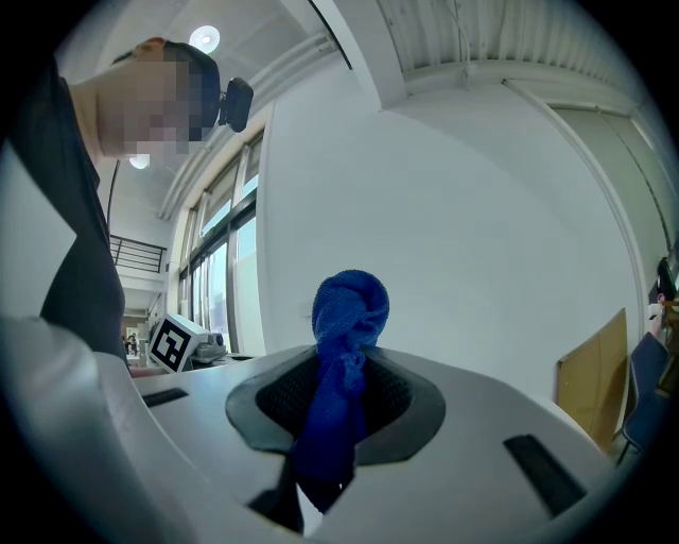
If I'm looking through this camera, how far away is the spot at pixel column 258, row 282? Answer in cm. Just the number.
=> 94.5
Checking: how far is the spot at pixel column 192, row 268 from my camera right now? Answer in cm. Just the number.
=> 232.0
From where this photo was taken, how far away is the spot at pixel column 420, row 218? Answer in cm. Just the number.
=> 62.5
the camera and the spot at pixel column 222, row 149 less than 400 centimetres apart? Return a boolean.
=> true
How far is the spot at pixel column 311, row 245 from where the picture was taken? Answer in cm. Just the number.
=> 83.7
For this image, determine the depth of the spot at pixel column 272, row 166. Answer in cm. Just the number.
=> 115.5
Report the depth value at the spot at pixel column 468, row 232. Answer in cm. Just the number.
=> 53.4
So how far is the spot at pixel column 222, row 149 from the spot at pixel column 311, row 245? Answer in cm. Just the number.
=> 323.2
